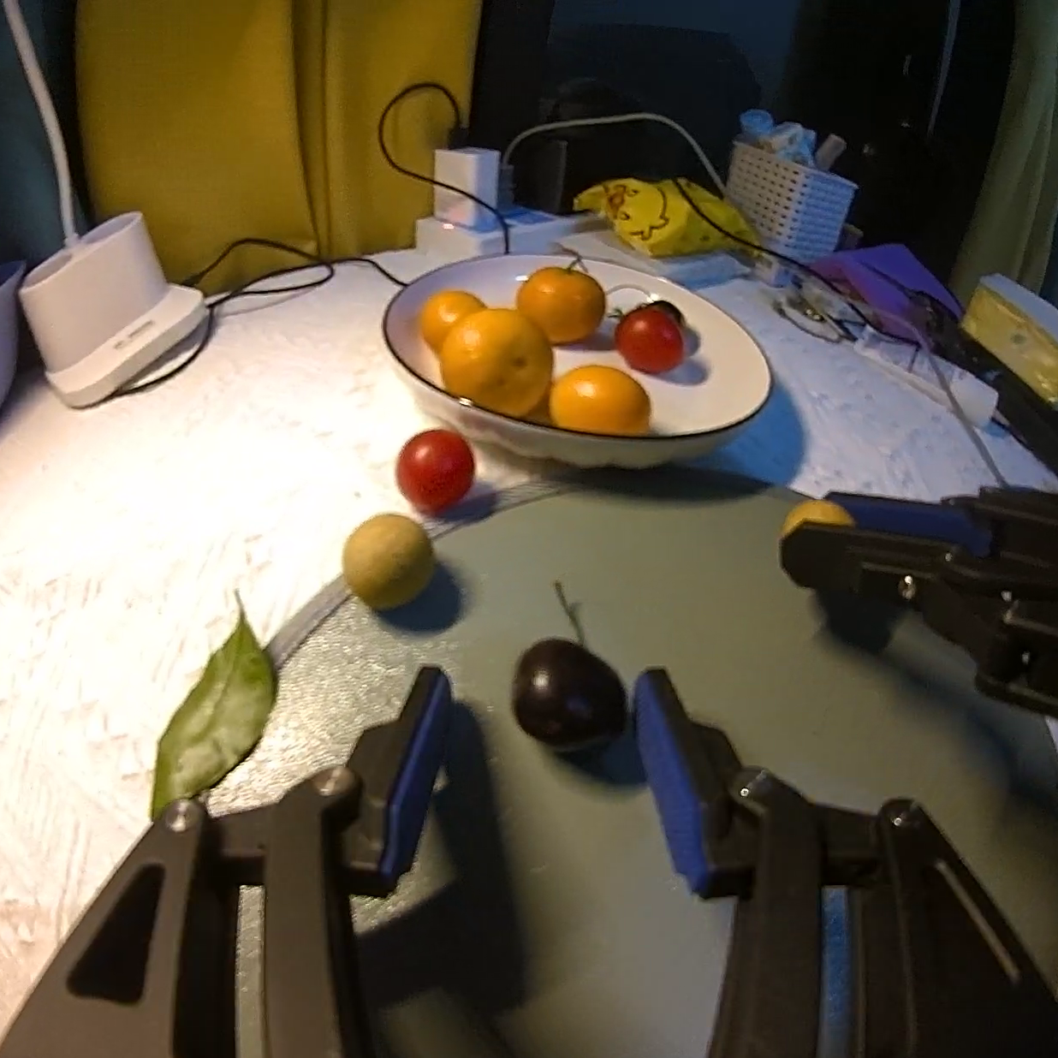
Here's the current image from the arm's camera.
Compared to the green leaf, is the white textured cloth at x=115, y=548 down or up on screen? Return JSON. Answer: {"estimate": "up"}
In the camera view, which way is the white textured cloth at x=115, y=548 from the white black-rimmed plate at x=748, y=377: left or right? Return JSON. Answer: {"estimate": "left"}
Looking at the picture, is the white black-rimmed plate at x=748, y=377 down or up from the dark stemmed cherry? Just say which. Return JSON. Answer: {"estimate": "up"}
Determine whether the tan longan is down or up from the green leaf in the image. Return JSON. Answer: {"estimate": "up"}
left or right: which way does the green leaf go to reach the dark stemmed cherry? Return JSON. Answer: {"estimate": "right"}
